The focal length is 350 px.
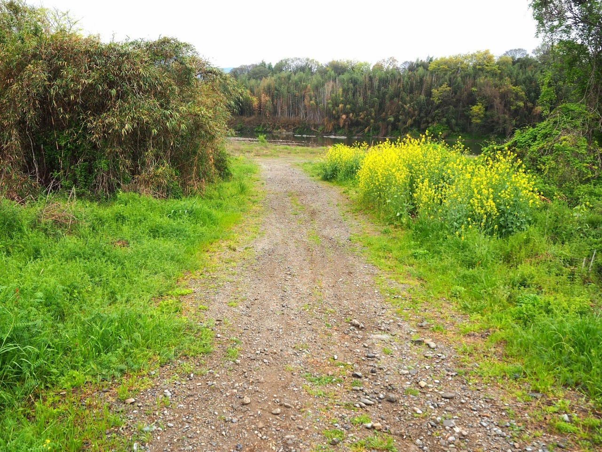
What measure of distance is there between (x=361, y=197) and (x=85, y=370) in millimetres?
8082

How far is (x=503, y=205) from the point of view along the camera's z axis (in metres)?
6.06

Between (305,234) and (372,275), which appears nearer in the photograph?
(372,275)

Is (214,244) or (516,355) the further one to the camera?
(214,244)

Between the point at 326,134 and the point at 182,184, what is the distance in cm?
5349

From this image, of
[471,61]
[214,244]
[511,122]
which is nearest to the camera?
[214,244]

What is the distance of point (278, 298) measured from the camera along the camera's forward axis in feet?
15.4

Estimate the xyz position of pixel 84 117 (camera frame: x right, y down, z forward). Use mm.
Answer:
(-4865, -2425, 7949)

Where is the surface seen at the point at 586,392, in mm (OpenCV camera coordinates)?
(2299, 1343, 2852)

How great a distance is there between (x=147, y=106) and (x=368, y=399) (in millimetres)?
7747

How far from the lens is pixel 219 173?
11906 millimetres

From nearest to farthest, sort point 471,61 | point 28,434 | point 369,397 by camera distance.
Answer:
point 28,434
point 369,397
point 471,61

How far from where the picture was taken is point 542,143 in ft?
27.5

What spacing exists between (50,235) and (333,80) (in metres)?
73.7

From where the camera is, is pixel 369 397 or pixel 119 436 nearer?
pixel 119 436

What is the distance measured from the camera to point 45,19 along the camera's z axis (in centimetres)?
855

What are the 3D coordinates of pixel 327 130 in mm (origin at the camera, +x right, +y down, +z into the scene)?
(4651, -16669, 61938)

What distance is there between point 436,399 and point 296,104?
2755 inches

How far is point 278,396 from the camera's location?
2939mm

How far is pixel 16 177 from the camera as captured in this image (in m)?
7.38

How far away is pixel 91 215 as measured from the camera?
6.40 m

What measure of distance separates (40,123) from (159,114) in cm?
263

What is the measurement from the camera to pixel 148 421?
2.65 m
